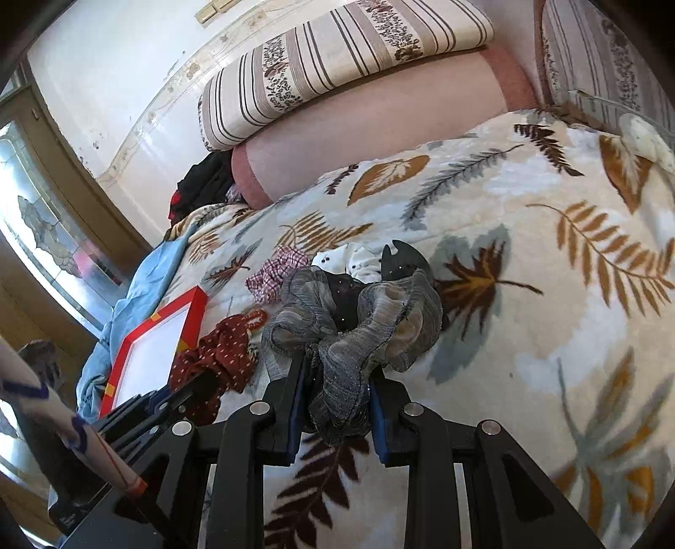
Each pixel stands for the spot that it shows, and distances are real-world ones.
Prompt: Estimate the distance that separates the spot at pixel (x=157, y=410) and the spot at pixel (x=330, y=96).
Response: 607 mm

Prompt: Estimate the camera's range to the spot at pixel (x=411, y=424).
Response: 71 mm

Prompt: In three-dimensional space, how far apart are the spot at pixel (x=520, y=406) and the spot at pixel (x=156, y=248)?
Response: 1019 mm

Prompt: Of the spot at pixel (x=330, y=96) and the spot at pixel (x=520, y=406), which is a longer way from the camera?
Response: The spot at pixel (x=330, y=96)

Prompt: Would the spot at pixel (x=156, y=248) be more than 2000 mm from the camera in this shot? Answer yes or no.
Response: No

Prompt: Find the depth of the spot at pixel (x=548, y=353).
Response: 124 mm

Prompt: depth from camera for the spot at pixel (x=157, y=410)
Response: 129 mm

